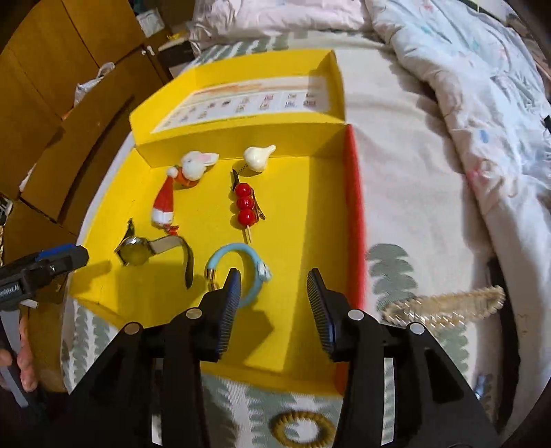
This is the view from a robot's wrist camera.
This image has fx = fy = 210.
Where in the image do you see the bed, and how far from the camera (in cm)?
column 396, row 193, 21.6 cm

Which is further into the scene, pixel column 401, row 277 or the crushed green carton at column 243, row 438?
crushed green carton not found

